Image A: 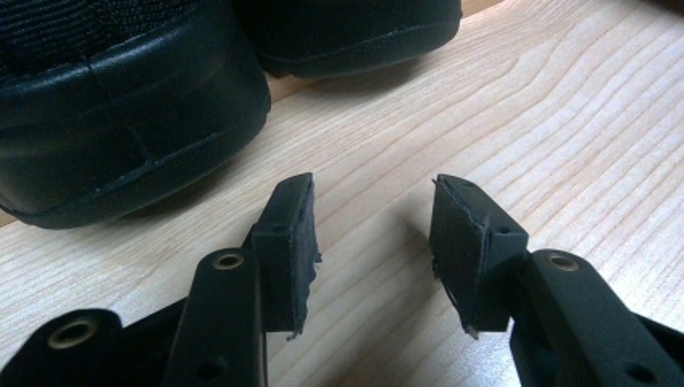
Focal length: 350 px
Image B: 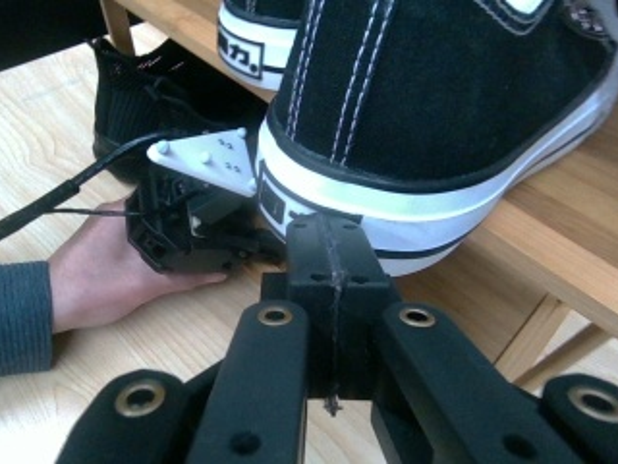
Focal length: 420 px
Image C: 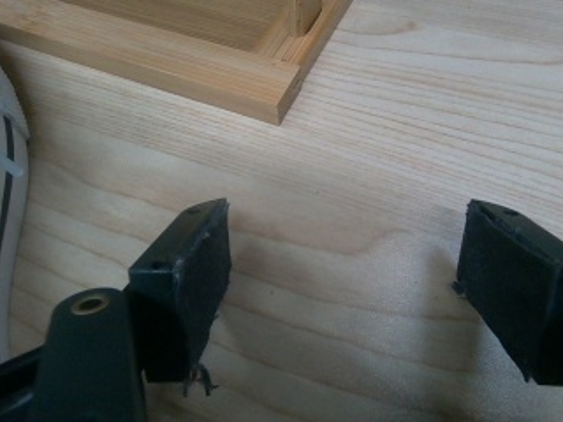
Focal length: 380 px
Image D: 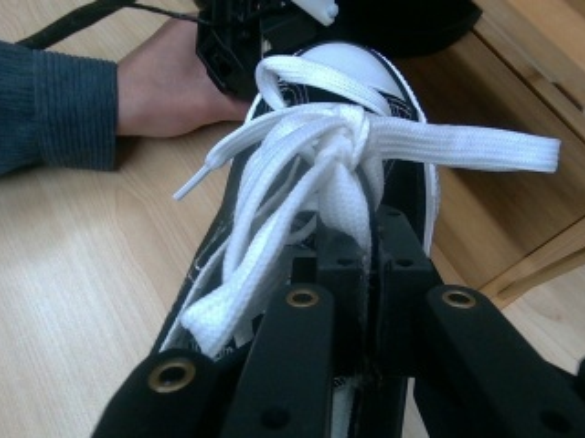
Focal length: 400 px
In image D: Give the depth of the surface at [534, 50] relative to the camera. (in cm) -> The surface at [534, 50] sits 13.5 cm from the camera.
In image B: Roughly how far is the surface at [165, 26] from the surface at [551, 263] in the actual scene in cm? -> The real-world distance between the surface at [165, 26] and the surface at [551, 263] is approximately 23.6 cm.
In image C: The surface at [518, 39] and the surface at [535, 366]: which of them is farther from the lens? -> Comparing the surface at [518, 39] with the surface at [535, 366], the object at greater depth is the surface at [518, 39].
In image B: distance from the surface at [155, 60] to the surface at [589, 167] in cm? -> The surface at [155, 60] and the surface at [589, 167] are 34.9 cm apart.
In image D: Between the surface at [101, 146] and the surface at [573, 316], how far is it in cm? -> distance from the surface at [573, 316] to the surface at [101, 146] is roughly 36.3 cm
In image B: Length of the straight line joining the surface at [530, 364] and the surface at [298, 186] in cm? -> Between the surface at [530, 364] and the surface at [298, 186], the distance is 27.7 cm.
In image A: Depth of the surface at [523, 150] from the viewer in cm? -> Seen from the camera, the surface at [523, 150] lies at a depth of 12.8 cm.
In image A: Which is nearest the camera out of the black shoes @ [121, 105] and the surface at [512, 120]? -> When the black shoes @ [121, 105] and the surface at [512, 120] are compared by distance to the camera, the closer is the black shoes @ [121, 105].
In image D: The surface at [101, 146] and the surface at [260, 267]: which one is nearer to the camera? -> The nearer to the camera, of the surface at [101, 146] and the surface at [260, 267], is the surface at [260, 267].
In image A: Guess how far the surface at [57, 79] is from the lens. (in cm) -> Looking through the camera, the surface at [57, 79] is about 6.5 cm away.
